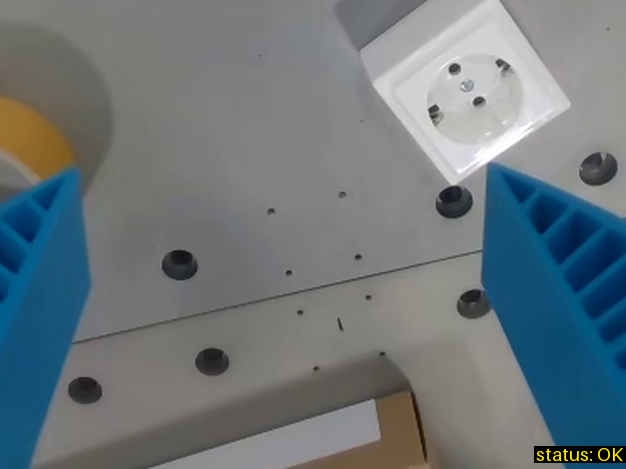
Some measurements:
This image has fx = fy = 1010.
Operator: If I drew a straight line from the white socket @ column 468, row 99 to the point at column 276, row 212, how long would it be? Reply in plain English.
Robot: About 11.5 cm, straight-line.
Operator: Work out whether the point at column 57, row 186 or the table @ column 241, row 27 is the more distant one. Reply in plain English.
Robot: The table @ column 241, row 27 is further away.
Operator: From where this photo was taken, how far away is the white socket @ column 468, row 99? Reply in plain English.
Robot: 44.0 cm or so.
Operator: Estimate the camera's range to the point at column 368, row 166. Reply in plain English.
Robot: Somewhere near 48.9 cm.
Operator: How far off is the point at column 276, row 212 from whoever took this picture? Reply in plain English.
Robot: I'd estimate 49.9 cm.
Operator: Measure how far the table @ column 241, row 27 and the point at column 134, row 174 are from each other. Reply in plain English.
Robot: My estimate is 9.1 cm.
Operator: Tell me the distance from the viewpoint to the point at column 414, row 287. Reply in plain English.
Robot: Roughly 52.3 cm from the viewpoint.
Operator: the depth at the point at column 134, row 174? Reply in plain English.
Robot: 48.5 cm, roughly.
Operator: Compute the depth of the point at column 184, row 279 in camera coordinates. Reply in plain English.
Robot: Depth: 51.5 cm.
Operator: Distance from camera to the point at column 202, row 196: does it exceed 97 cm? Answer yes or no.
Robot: no
